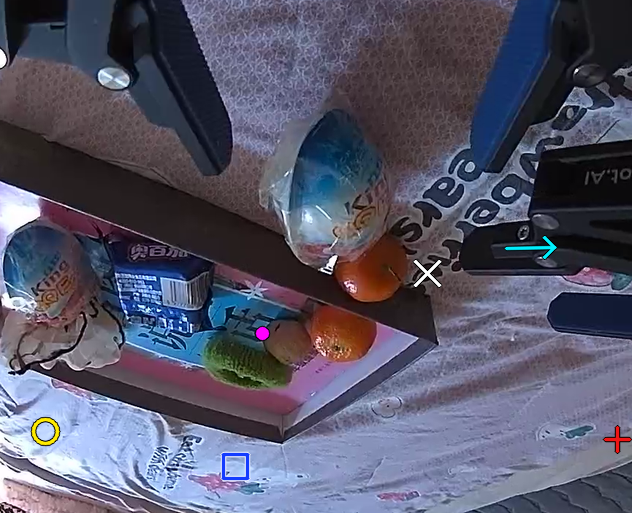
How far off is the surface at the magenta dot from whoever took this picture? Depth: 32.0 cm.
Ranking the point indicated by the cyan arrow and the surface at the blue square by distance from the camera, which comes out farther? The surface at the blue square, I'd say.
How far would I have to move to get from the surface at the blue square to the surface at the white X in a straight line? Straight line: 42.4 cm.
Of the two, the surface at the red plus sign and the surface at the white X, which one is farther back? The surface at the red plus sign lies farther out.
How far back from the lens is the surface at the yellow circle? About 51.2 cm from the camera.
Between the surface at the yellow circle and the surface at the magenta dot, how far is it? 43.5 cm or so.
